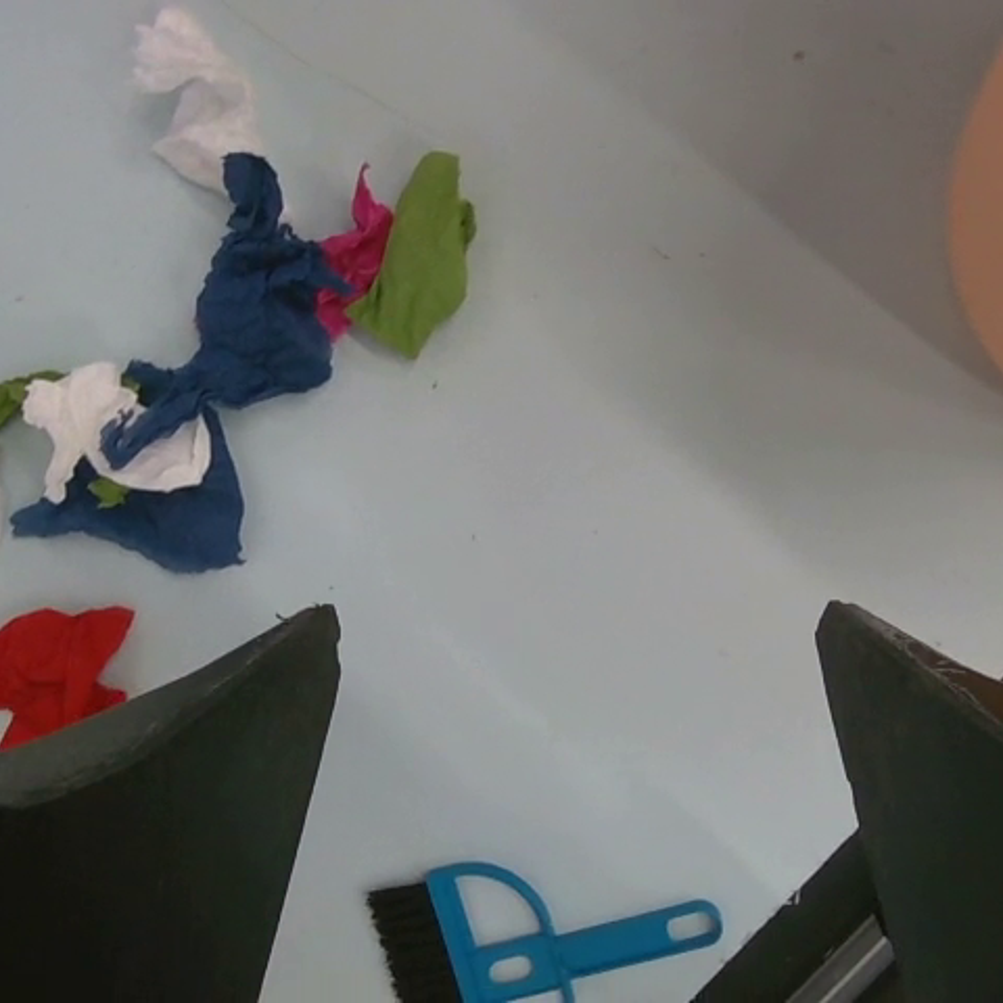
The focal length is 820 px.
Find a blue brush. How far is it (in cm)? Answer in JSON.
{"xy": [439, 962], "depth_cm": 37.6}
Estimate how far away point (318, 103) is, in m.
0.375
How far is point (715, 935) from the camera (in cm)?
36.6
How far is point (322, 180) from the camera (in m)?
0.376
